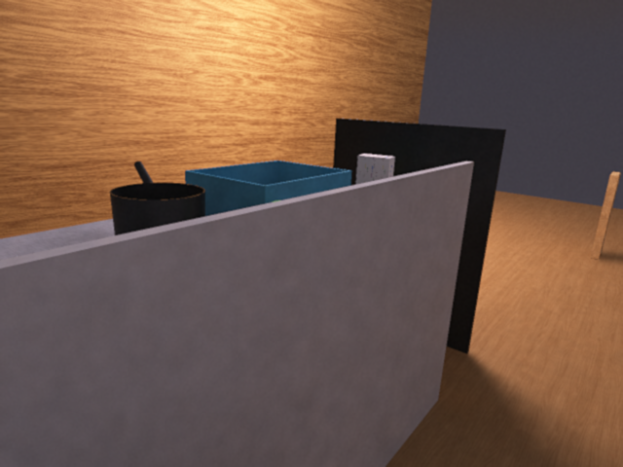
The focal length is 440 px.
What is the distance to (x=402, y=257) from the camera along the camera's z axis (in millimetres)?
961

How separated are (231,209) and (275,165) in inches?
16.68

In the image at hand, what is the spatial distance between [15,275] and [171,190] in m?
0.73

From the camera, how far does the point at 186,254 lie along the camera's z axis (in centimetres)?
48.4

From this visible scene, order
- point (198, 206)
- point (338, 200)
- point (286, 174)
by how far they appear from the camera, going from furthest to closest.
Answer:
1. point (286, 174)
2. point (198, 206)
3. point (338, 200)

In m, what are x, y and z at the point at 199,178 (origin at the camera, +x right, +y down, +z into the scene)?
(-0.305, -0.149, 1.186)

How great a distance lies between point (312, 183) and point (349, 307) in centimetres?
48.3

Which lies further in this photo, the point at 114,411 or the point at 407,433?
the point at 407,433

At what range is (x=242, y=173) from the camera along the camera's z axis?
1390mm

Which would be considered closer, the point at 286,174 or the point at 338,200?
the point at 338,200

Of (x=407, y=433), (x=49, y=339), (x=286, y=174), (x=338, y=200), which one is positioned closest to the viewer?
(x=49, y=339)

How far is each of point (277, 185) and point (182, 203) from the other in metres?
0.26

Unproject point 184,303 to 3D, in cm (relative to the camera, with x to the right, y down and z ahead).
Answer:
(-14.4, 7.9, 49.6)

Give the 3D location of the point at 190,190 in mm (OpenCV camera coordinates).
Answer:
(-292, -105, 1054)

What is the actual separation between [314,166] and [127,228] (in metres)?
0.69

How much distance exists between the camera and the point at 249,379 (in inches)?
24.45

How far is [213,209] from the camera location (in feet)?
3.86

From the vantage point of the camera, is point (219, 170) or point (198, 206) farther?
point (219, 170)

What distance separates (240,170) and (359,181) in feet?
1.23

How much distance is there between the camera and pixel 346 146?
1870 millimetres

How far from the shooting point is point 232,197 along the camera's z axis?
3.689ft

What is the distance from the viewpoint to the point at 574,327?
1.98 metres

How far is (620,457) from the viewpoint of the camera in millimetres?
1231
